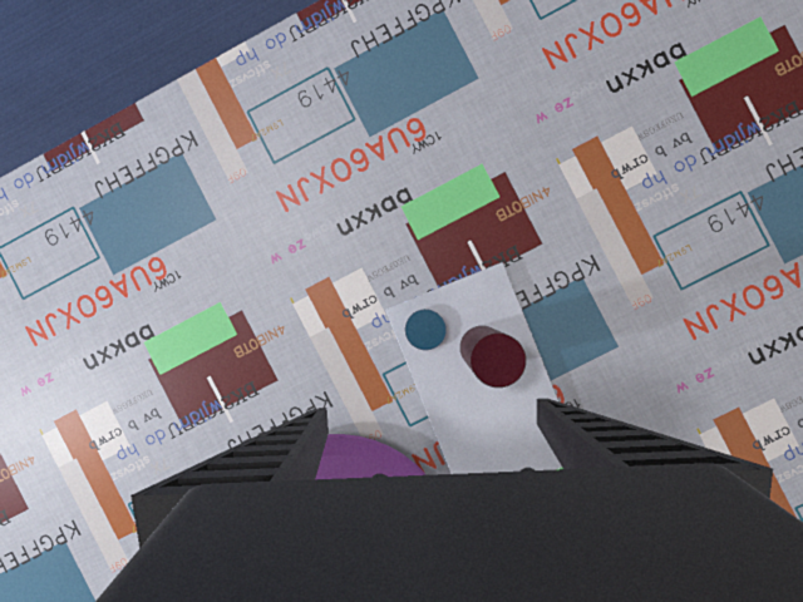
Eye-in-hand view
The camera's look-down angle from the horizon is 88°.
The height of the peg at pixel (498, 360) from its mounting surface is 5.3 cm.
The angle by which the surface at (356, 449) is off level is 28°.
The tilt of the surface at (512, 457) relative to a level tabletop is 0°.
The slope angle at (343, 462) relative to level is 1°.
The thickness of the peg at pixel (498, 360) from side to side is 3.0 cm.
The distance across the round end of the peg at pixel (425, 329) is 2.7 cm.
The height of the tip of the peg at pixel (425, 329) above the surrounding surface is 0.6 cm.
